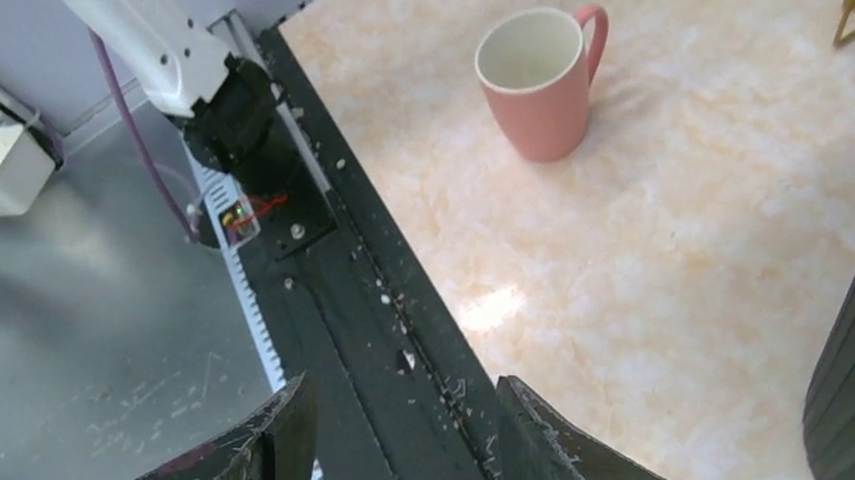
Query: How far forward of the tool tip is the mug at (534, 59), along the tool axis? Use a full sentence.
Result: To be level with the mug at (534, 59), the gripper must still advance 15.3 inches.
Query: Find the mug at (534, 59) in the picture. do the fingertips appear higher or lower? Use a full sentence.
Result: In the picture, the fingertips appear lower than the mug at (534, 59).
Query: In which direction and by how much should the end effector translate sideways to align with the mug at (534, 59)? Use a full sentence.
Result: The arm's lateral step to align the jaws with the mug at (534, 59) is 3.8 inches right.
